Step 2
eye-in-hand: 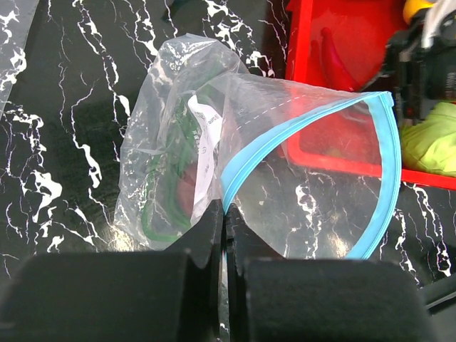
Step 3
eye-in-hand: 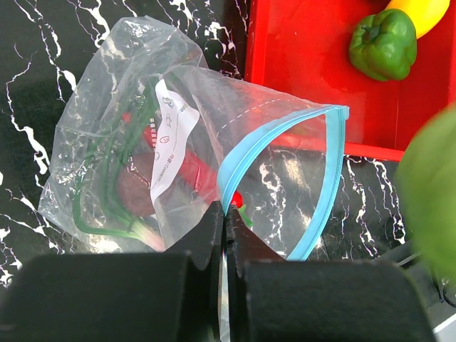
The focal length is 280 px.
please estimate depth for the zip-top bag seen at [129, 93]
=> roughly 312mm
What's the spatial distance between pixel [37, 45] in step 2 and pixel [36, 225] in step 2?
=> roughly 209mm
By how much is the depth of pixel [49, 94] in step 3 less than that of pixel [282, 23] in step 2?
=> 88mm
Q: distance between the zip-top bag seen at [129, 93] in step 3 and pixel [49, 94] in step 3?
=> roughly 83mm
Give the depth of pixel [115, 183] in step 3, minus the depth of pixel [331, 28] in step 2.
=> -83mm
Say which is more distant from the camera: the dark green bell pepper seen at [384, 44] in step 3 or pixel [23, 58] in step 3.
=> the dark green bell pepper seen at [384, 44] in step 3
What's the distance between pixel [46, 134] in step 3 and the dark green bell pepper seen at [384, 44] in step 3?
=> roughly 415mm
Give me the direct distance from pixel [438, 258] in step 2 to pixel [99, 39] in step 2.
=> roughly 561mm
